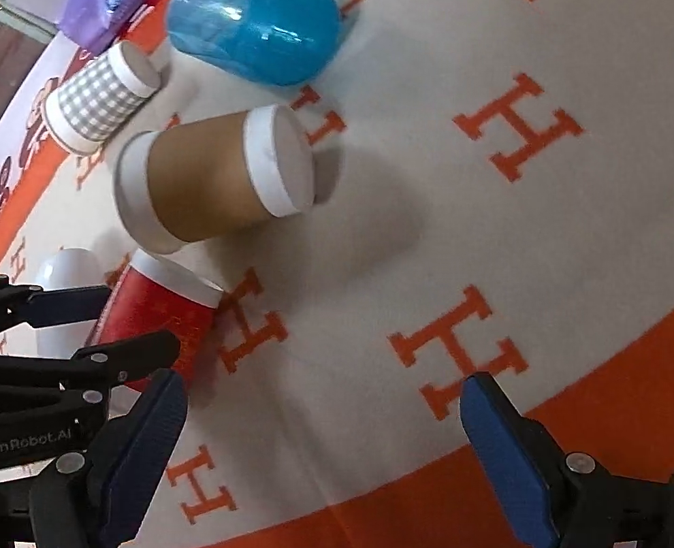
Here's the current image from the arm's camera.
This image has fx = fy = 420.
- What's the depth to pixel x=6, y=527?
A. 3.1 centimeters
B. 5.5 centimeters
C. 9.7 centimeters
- B
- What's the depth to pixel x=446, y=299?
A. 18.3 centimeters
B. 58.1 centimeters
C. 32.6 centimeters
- A
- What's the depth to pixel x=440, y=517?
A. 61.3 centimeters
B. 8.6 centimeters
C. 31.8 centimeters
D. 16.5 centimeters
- D
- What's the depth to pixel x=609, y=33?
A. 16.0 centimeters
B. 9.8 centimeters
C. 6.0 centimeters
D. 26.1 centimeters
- A
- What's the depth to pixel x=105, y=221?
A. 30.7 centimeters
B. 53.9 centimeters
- A
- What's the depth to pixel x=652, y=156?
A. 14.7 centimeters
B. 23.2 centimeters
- A
